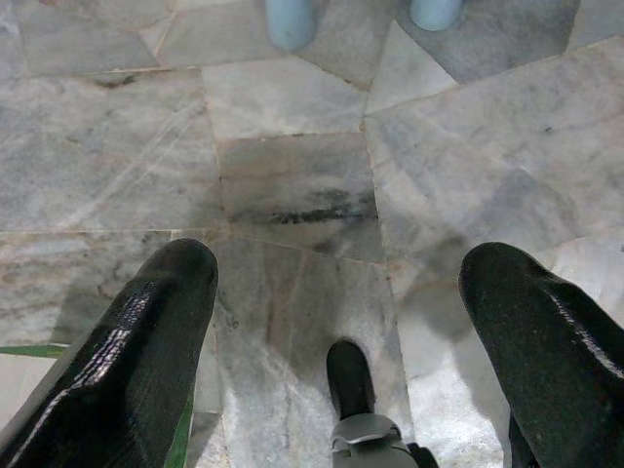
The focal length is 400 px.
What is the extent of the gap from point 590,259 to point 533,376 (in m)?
0.727

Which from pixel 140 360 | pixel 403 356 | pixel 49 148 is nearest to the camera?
pixel 140 360

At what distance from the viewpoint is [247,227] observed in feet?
2.344

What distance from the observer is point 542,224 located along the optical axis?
67.8 cm

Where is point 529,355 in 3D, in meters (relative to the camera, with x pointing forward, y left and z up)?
(0.075, -0.041, -0.023)

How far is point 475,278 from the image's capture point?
9.7 cm

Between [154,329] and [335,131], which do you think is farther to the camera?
[335,131]

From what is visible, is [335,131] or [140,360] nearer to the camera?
[140,360]

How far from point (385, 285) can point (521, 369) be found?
607 millimetres

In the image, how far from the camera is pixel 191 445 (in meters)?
0.659

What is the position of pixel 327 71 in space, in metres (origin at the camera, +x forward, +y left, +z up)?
(0.747, -0.024, 0.307)

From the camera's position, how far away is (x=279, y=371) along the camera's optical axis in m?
0.667

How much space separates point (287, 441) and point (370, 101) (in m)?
0.606

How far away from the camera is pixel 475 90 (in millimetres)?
720

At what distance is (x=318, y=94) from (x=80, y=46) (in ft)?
1.656

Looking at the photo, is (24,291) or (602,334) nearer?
(602,334)

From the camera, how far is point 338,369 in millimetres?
614

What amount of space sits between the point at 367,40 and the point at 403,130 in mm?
191

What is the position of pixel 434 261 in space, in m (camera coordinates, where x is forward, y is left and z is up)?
(0.677, -0.204, -0.047)

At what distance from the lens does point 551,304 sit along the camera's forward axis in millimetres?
70

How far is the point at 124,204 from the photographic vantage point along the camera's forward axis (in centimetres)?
74.3

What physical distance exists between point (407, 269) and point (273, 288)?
23.2 cm

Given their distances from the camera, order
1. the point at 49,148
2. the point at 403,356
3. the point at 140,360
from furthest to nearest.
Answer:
the point at 49,148 → the point at 403,356 → the point at 140,360
